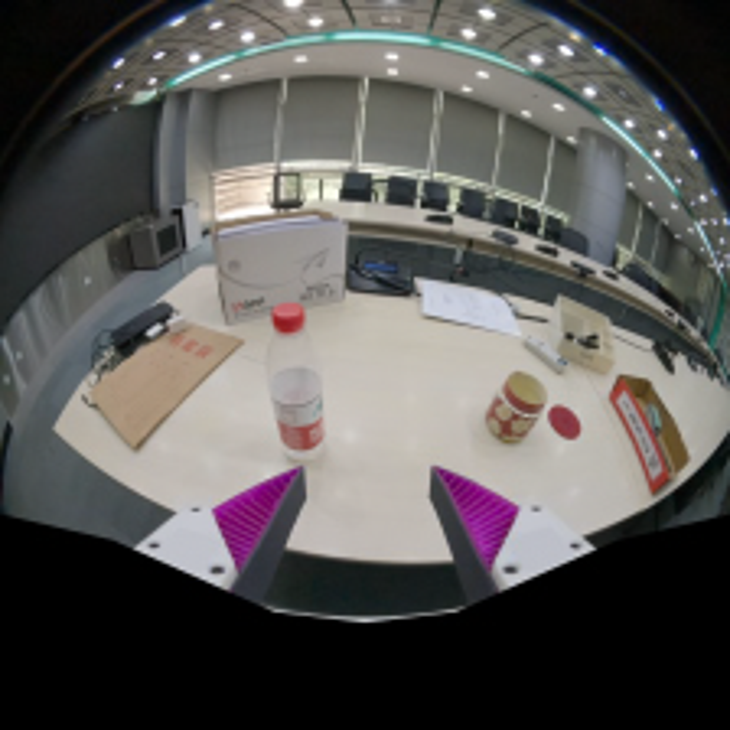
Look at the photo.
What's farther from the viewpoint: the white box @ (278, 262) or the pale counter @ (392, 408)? the white box
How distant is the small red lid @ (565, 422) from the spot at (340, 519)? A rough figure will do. around 469 mm
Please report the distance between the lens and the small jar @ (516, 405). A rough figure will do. around 389 mm
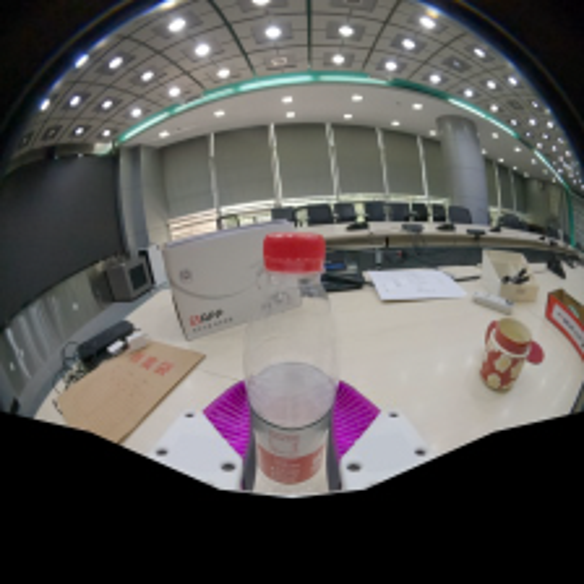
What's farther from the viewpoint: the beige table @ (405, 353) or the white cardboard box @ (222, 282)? the white cardboard box
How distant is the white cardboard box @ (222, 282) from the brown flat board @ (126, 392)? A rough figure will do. around 314 mm
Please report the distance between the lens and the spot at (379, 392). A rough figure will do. around 291 mm
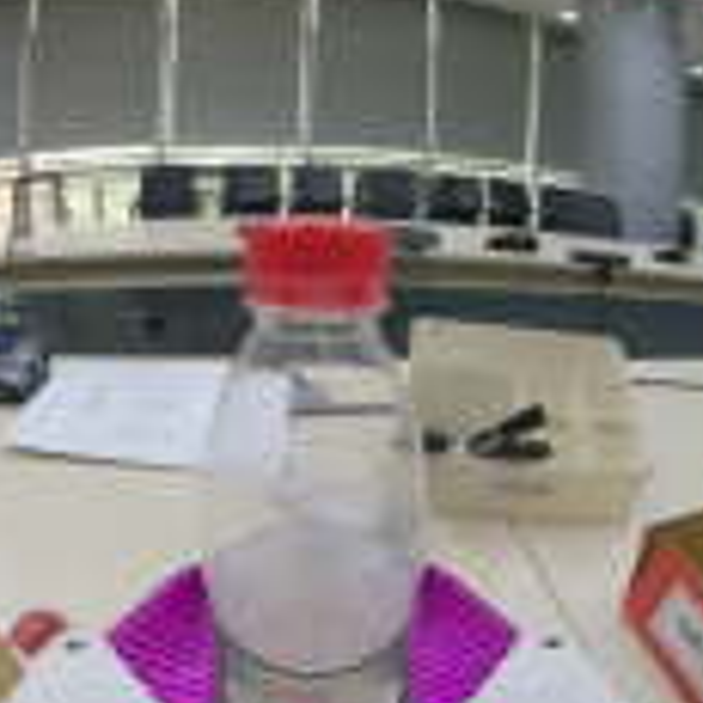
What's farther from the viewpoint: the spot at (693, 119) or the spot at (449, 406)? the spot at (693, 119)
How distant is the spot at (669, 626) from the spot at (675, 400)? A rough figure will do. around 509 mm
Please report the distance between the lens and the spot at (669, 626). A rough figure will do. around 261 mm
